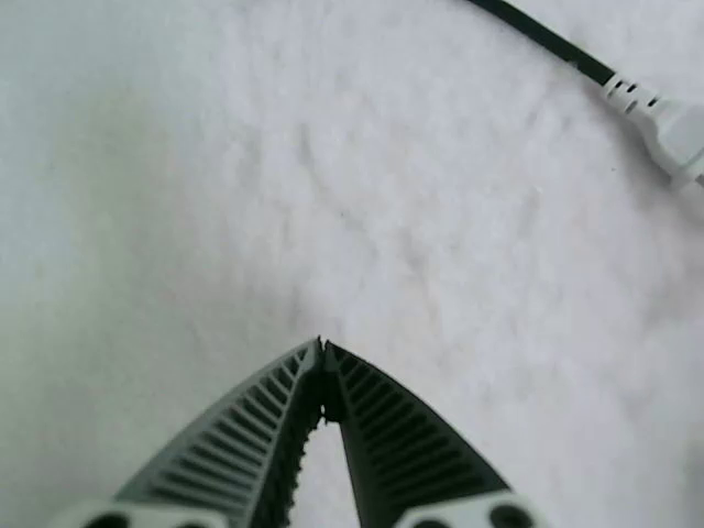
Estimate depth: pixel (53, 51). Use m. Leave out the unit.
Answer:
0.196
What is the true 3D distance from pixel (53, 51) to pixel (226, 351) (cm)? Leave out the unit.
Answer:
13.9
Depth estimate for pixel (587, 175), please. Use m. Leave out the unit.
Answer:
0.155
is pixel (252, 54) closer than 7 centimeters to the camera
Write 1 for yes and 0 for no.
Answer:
0
